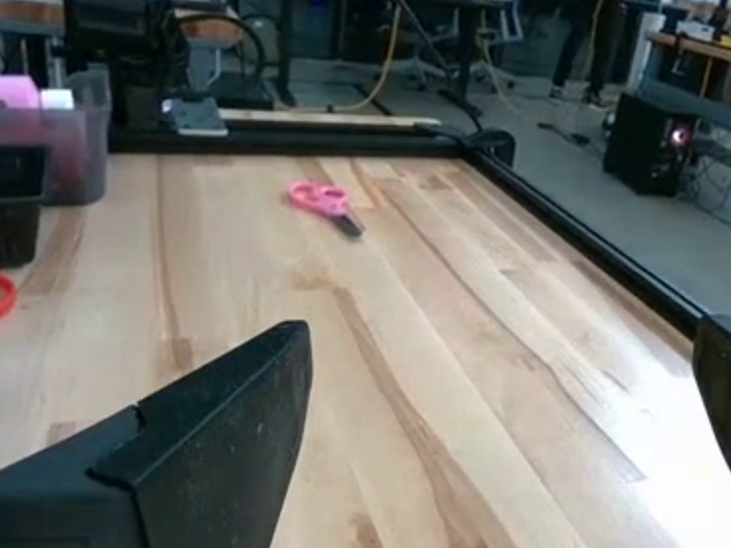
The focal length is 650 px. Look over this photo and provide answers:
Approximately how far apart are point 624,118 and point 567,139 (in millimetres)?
729

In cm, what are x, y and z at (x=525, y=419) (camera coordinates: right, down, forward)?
(9.1, 8.3, 36.0)

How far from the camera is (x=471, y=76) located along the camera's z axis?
4.590m

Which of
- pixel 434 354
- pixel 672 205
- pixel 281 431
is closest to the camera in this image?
pixel 281 431

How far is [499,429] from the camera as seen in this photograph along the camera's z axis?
35.1 cm

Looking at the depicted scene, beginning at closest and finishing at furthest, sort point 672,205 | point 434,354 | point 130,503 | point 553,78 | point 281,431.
point 130,503
point 281,431
point 434,354
point 672,205
point 553,78

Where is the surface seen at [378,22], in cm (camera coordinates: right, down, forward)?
(9.5, -167.3, 423.5)

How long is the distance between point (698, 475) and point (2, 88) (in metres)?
0.573

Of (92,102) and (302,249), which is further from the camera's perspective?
(92,102)

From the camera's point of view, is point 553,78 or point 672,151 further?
point 553,78

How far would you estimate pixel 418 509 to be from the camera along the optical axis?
30.0 centimetres

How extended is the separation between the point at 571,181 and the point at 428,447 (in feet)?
10.531

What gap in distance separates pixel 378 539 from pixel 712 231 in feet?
10.060

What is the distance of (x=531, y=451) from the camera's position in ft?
1.108

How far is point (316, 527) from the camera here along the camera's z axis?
0.949 ft

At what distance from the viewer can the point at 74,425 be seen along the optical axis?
33.5 centimetres

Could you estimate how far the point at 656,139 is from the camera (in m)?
3.107

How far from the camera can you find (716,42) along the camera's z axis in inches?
116.84

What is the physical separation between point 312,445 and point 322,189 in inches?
13.69

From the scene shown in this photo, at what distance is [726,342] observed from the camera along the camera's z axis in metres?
0.090

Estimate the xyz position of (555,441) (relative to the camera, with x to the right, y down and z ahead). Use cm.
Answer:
(10.4, 9.2, 34.5)

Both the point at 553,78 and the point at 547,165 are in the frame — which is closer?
the point at 547,165

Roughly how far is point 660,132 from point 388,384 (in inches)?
125.18
